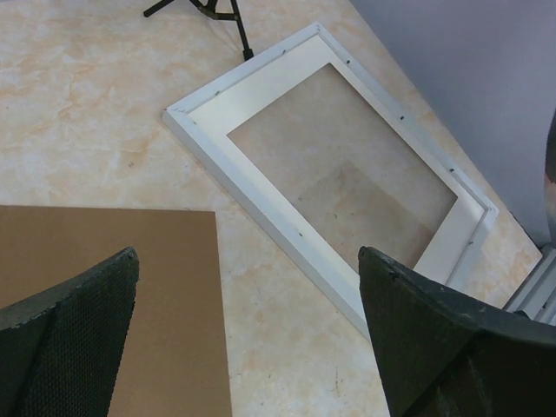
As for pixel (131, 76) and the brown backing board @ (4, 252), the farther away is pixel (131, 76).
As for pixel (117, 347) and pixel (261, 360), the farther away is pixel (261, 360).
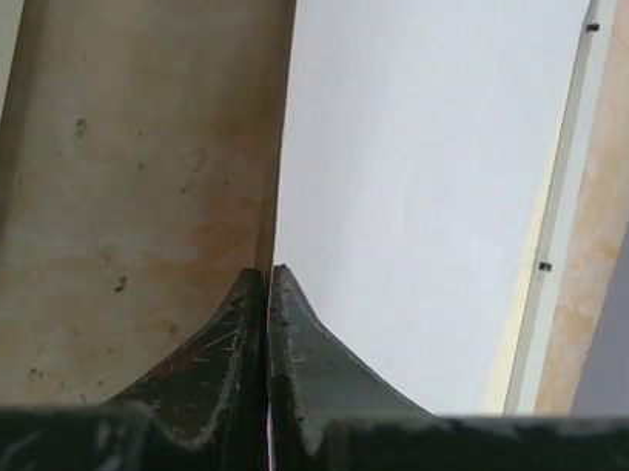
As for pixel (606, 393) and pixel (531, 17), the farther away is pixel (606, 393).
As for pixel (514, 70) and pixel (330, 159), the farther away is pixel (514, 70).
